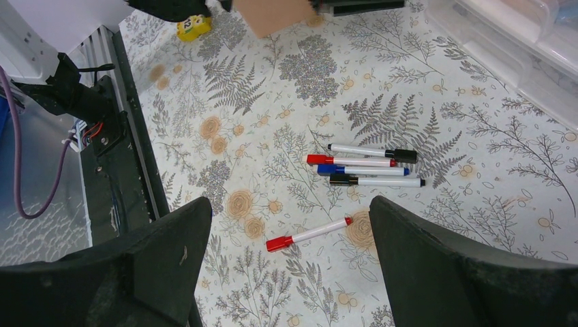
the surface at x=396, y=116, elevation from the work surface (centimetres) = 0
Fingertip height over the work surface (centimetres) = 20
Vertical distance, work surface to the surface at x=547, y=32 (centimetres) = 8
